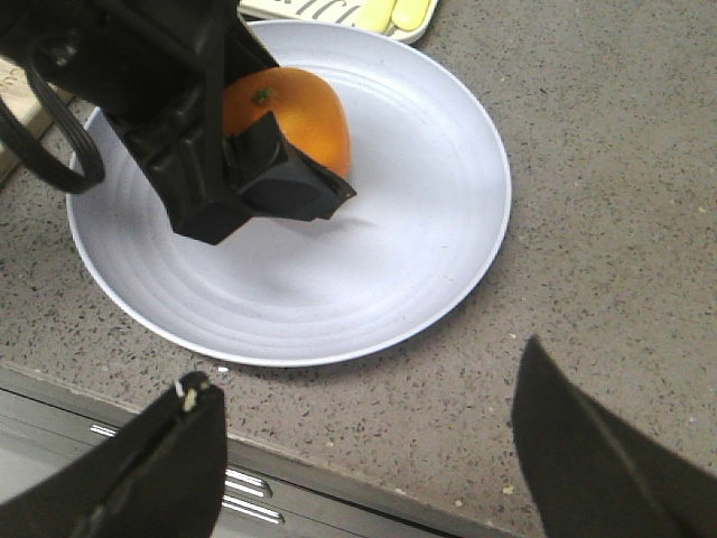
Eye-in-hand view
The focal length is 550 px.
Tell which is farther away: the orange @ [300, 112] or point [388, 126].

point [388, 126]

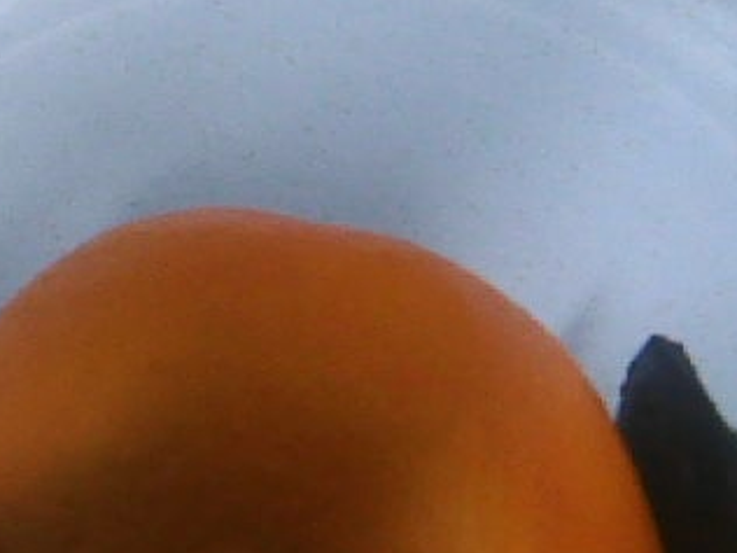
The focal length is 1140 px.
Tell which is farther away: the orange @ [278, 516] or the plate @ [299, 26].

plate

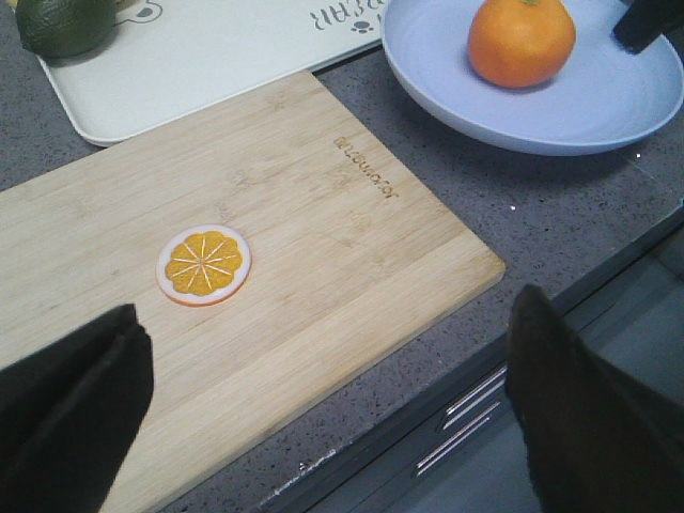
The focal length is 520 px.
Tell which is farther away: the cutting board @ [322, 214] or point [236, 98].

point [236, 98]

